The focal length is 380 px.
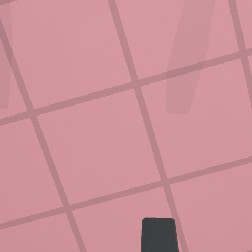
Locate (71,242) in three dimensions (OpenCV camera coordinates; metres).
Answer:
(-0.026, 0.055, 0.183)

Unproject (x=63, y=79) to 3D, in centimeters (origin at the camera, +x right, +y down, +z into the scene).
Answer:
(-2.6, -2.0, 16.3)

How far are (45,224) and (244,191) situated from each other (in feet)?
0.31

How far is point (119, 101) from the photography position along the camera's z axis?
0.16 m

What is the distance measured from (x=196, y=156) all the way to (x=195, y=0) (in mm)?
67

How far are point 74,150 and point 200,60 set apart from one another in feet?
0.22

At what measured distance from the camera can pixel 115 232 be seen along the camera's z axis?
7.09 inches

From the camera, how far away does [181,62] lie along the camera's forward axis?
0.16m

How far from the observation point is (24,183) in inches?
6.95

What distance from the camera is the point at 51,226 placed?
18.1 cm

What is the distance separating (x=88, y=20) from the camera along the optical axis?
157mm

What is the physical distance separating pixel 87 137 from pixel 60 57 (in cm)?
3.6

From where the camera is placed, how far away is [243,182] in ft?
0.56

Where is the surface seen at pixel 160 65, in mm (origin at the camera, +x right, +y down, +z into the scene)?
(14, -25, 159)

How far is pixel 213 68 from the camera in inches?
6.23

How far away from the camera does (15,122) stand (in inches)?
6.67
